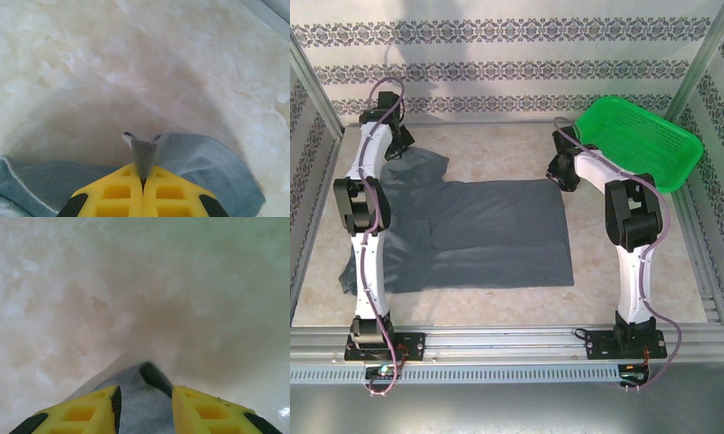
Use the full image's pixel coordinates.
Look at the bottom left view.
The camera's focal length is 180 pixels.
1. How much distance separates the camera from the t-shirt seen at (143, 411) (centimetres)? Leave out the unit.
11.1
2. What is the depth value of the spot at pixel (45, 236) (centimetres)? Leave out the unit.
11.6
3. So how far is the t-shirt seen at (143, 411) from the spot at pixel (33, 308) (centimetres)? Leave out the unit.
10.5
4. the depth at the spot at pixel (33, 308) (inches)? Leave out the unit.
5.0
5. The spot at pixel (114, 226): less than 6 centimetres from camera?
No
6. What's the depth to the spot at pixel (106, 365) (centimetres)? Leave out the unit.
11.8
